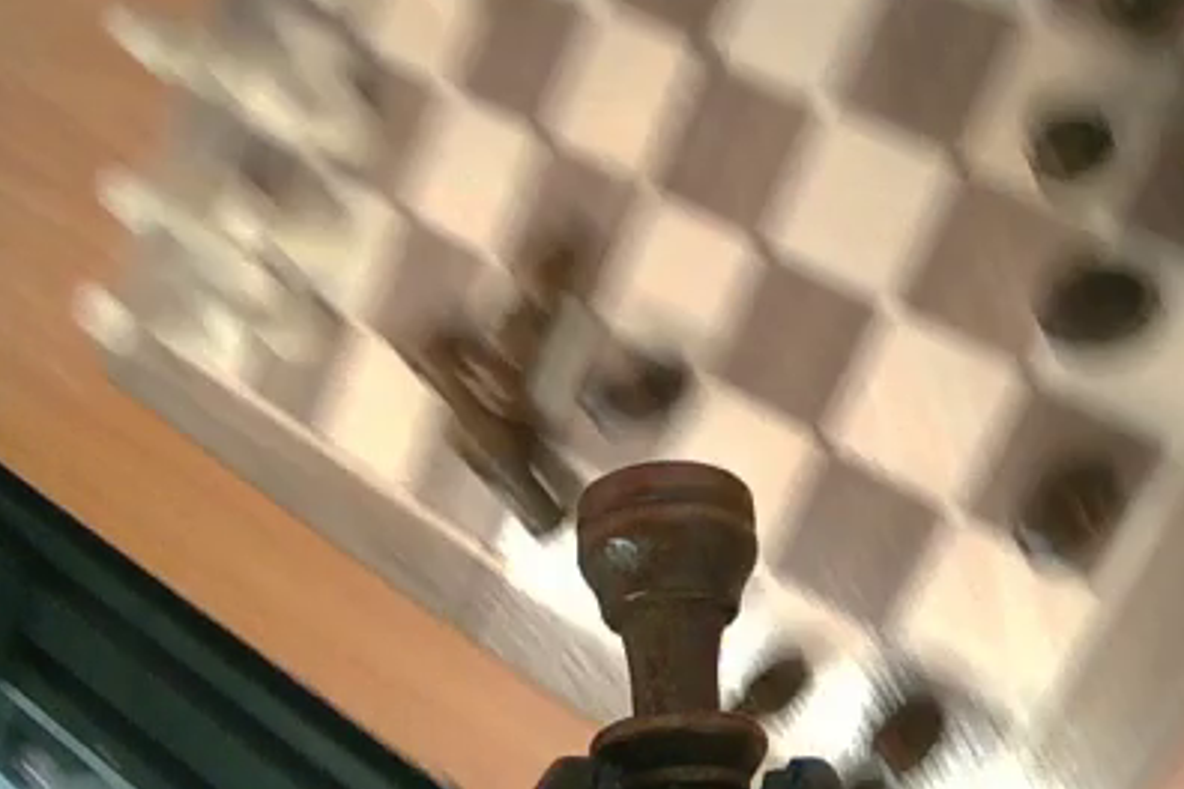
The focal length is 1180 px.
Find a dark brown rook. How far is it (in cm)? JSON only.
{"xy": [665, 530], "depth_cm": 10.2}
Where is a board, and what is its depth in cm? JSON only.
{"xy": [958, 49], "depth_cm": 22.5}
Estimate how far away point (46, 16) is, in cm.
36.8
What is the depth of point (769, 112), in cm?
24.1
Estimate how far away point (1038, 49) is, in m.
0.219
